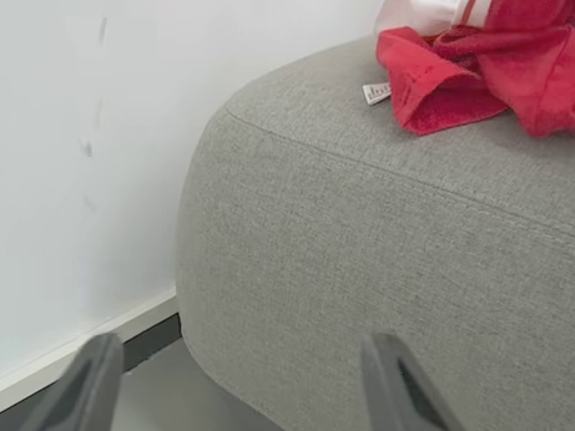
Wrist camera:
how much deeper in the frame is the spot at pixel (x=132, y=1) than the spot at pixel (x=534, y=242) 20.4 centimeters
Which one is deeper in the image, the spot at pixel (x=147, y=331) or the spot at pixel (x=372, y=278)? the spot at pixel (x=147, y=331)
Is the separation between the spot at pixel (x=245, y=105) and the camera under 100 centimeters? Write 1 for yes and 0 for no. 1
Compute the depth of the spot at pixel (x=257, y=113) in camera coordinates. 42.3 centimeters
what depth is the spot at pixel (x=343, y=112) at 39.9 centimeters
